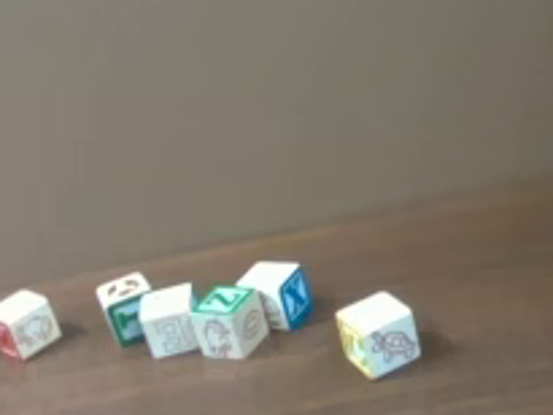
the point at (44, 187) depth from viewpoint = 63.9 cm.
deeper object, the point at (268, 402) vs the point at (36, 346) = The point at (36, 346).
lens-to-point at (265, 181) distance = 63.1 cm.
